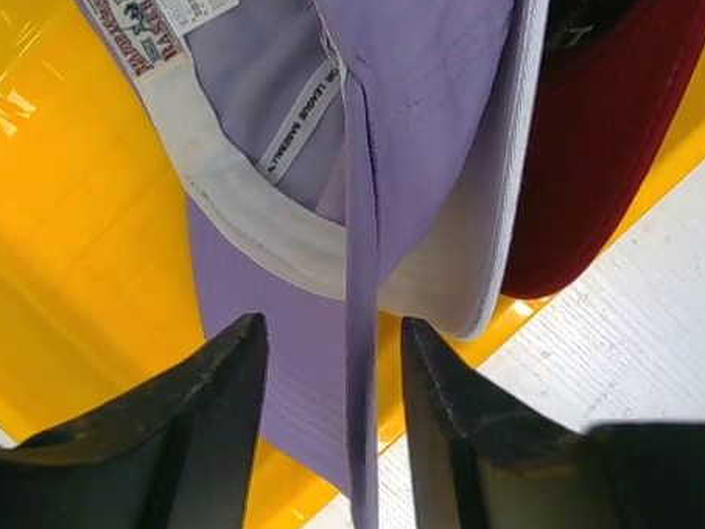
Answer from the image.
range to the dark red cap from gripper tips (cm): 10.5
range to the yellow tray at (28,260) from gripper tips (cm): 21.1
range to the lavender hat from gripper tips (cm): 15.4
